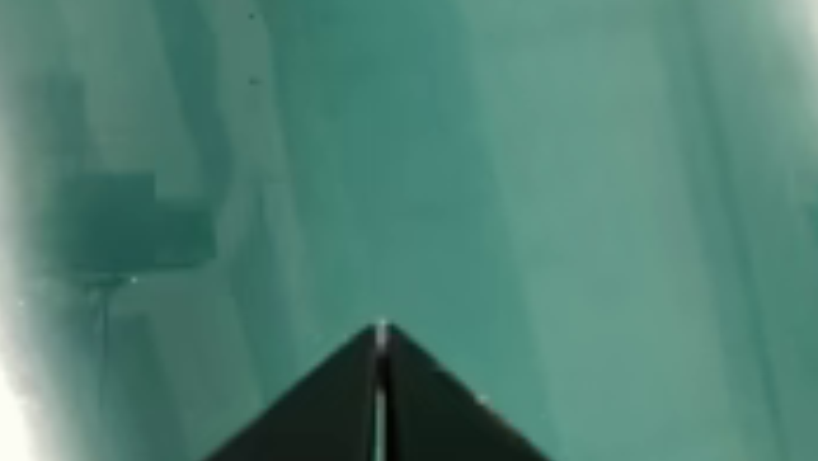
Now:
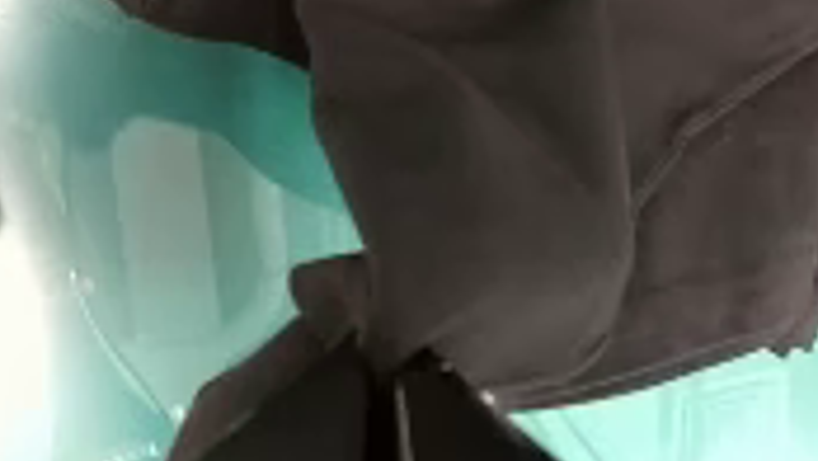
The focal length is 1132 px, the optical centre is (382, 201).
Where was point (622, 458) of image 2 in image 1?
out of view
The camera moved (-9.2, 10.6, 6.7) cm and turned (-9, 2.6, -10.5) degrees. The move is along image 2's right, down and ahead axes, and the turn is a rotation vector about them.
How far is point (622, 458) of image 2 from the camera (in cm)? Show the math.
Same point in image 1: out of view, so can't triangulate
Depth ≈ 41.2 cm
